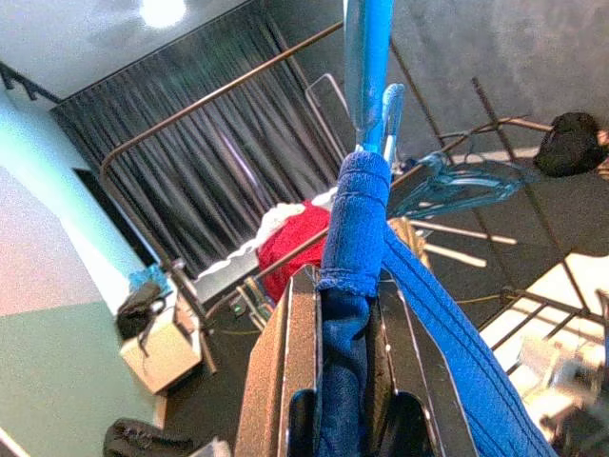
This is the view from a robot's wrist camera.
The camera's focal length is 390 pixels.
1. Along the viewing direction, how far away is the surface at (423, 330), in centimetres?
about 7.8cm
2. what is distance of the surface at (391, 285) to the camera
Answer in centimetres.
about 9.0cm
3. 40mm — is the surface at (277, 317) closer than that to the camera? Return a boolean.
false
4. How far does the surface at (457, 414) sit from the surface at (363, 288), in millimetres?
about 30mm
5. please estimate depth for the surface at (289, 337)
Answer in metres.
about 0.074m
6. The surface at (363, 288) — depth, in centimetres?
about 8.5cm
